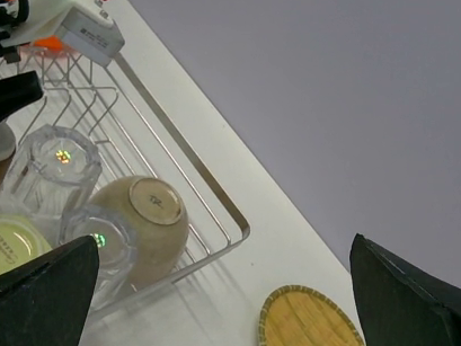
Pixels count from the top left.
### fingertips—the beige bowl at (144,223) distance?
around 0.282 meters

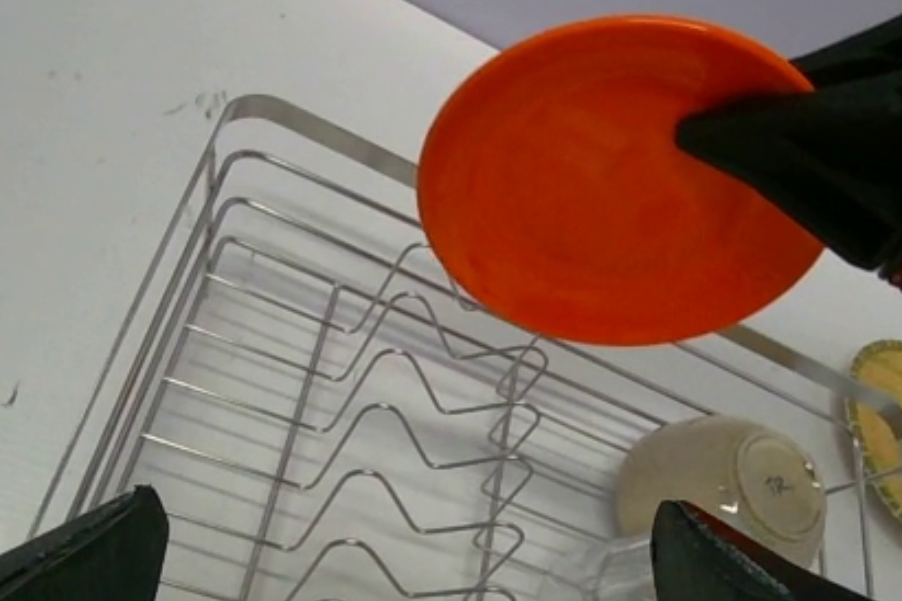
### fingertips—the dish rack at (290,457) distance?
around 0.286 meters

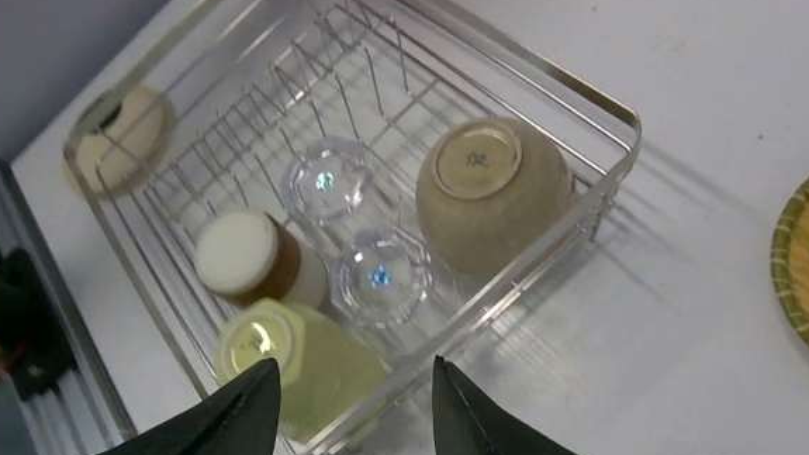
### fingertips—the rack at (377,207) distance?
around 0.241 meters

